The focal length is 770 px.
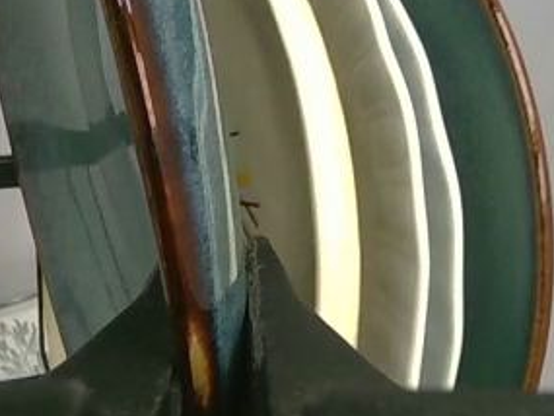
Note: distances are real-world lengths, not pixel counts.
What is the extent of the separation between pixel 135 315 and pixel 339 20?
0.300ft

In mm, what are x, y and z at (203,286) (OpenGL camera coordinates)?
(-9, -9, -93)

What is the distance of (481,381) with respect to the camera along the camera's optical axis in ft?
0.580

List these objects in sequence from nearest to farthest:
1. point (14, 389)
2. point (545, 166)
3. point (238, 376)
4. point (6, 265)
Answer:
point (14, 389), point (238, 376), point (545, 166), point (6, 265)

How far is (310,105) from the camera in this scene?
14.9 centimetres

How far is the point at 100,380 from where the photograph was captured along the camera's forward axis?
0.264 ft

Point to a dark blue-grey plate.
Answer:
(45,69)

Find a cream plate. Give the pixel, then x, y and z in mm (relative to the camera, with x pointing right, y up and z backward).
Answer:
[259, 127], at (-4, 18, -165)

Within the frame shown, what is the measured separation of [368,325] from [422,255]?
19mm

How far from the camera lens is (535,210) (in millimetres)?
169

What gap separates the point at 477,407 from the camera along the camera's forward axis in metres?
0.035

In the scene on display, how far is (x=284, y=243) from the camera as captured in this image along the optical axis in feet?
0.523

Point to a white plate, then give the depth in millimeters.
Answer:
(385, 185), 159 millimeters

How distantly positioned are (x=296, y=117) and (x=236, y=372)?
6.4 cm

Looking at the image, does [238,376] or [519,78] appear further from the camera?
[519,78]

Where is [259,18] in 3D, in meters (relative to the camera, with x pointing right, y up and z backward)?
(-0.004, 0.040, -0.158)

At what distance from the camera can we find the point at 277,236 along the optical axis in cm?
16.4

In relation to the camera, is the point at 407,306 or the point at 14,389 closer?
the point at 14,389

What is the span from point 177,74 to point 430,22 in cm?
10.3

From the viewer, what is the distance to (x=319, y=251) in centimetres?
14.5
